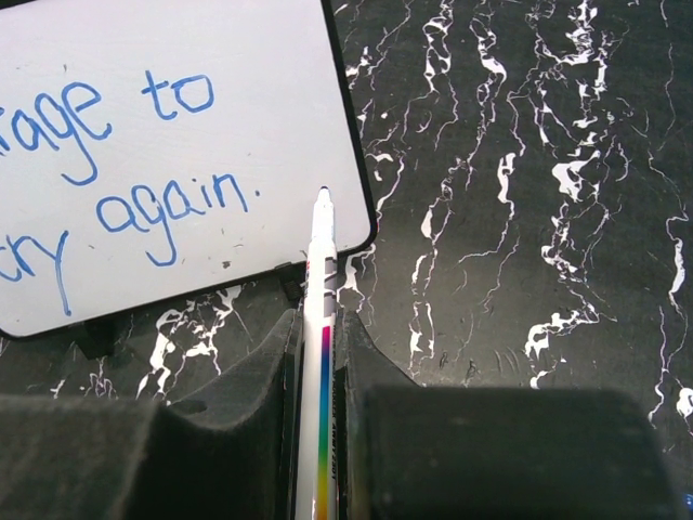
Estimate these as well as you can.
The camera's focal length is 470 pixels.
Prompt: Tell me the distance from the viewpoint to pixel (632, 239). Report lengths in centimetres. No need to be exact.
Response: 37 cm

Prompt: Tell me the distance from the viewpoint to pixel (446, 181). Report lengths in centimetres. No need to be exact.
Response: 41 cm

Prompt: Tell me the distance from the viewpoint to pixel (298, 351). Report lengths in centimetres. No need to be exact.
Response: 11 cm

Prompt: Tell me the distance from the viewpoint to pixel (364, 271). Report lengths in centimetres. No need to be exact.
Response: 38 cm

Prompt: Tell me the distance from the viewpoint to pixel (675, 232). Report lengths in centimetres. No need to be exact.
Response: 37 cm

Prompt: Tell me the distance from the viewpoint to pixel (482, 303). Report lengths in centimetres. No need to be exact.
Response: 36 cm

